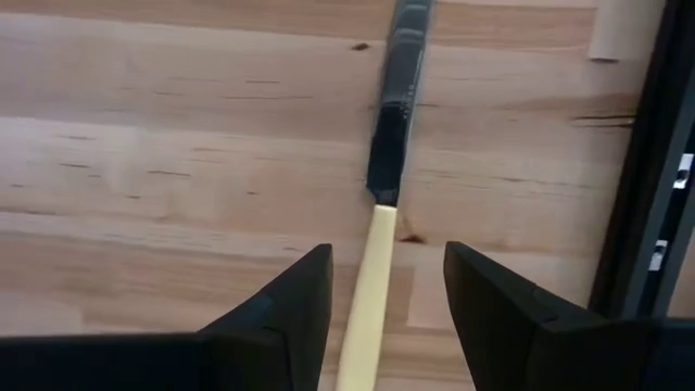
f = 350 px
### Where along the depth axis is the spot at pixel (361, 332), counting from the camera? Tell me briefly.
173mm.

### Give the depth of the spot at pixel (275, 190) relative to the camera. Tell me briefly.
Approximately 167mm.

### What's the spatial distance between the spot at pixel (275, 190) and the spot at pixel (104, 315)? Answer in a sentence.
My estimate is 117mm.

